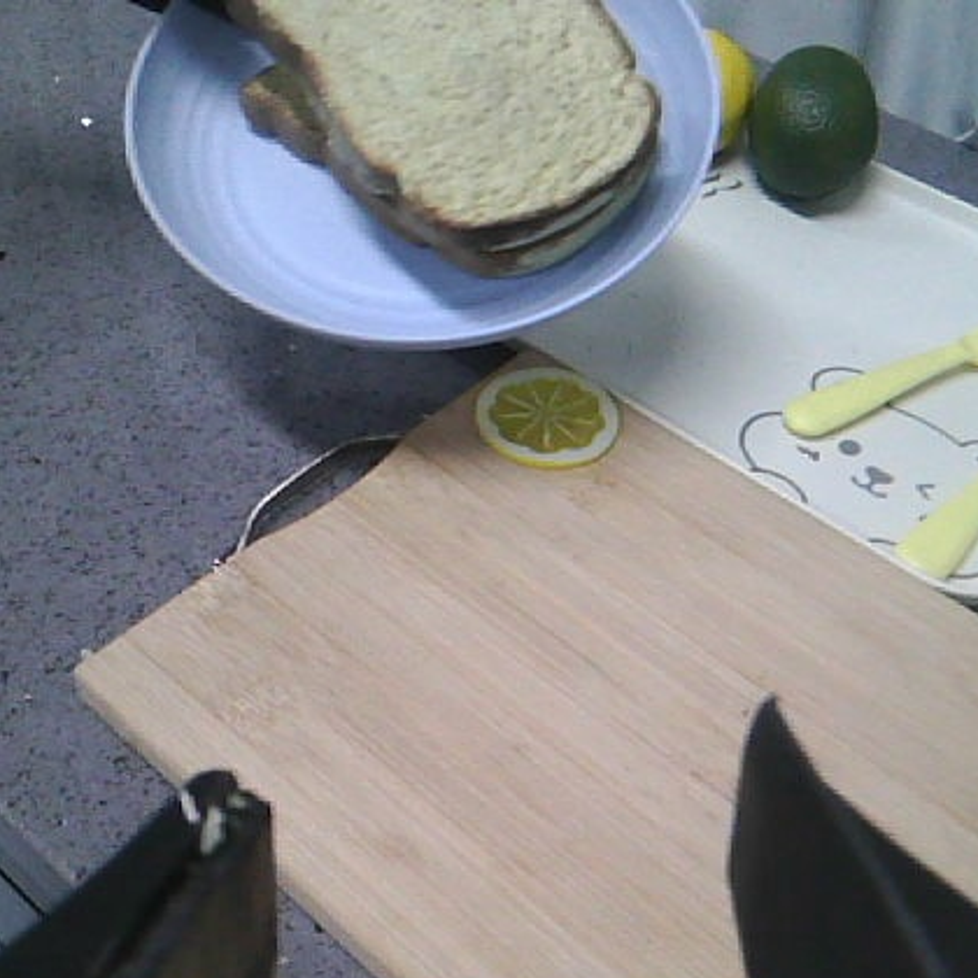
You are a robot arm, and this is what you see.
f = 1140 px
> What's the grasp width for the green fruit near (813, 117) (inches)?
2.5 in.
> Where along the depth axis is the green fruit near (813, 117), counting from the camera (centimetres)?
58.2 cm.
